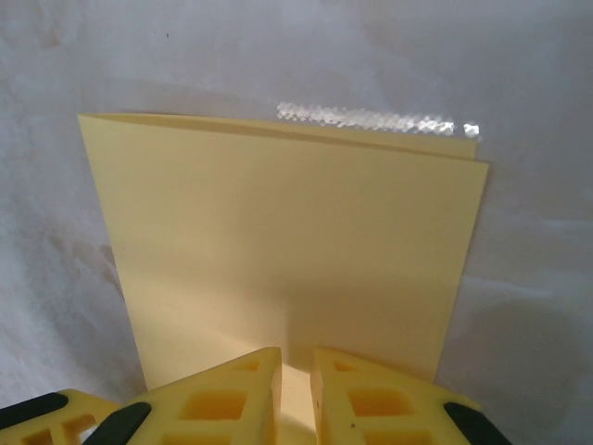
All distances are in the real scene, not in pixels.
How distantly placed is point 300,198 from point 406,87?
0.097 ft

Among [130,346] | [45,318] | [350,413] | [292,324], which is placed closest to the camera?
[350,413]

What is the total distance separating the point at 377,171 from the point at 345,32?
0.03 m

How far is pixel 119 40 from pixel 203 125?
0.113ft

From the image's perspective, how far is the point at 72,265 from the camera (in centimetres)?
14.1

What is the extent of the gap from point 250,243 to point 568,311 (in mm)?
63

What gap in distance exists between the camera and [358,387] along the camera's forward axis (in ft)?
0.22

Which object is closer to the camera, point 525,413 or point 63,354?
point 525,413

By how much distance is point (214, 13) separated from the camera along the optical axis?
0.250 feet

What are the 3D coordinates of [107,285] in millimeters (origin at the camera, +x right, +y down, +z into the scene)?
(-69, 21, 132)

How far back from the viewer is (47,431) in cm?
11.2

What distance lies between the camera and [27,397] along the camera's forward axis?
8.77 inches

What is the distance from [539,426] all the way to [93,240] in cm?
13.6

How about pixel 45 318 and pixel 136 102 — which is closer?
pixel 136 102

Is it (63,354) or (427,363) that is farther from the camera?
(63,354)

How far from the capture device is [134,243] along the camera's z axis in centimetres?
11.2

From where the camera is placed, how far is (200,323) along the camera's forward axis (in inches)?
4.24

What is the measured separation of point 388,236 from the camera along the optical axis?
0.07 meters

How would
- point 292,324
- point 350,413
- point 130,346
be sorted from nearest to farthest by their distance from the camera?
point 350,413 < point 292,324 < point 130,346

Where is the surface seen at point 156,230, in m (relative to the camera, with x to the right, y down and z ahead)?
(-0.040, 0.001, 0.104)

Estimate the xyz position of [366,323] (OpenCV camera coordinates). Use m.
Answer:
(0.015, 0.021, 0.078)

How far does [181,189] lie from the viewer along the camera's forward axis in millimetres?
93

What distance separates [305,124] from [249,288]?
0.04 m
